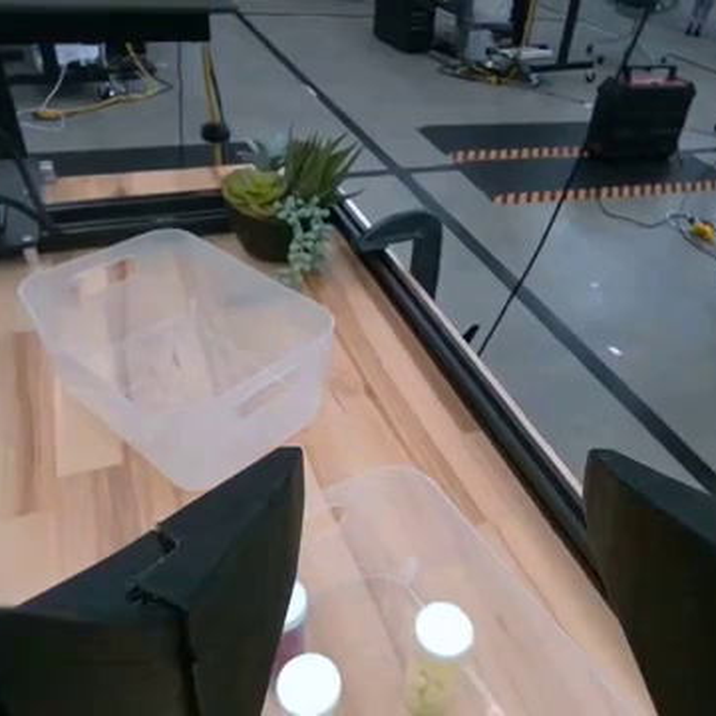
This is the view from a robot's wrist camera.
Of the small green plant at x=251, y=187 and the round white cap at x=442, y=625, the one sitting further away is the small green plant.
